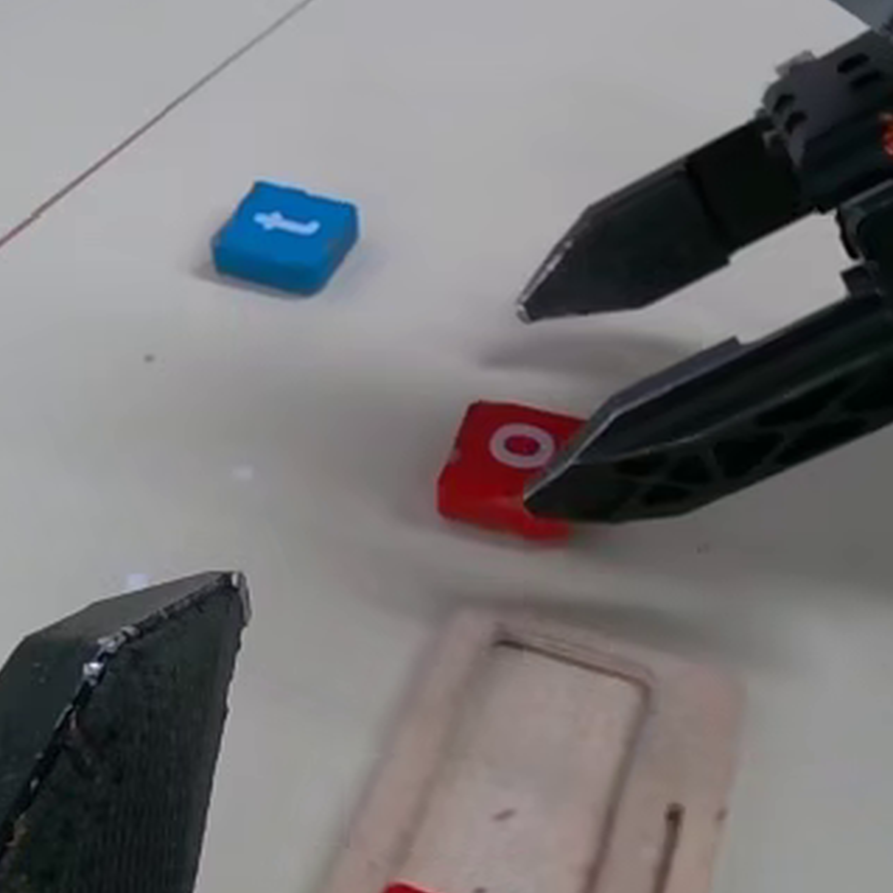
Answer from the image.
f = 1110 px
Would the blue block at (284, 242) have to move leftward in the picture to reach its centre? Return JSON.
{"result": "no"}
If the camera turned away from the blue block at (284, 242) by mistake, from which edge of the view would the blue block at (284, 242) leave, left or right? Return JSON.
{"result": "left"}
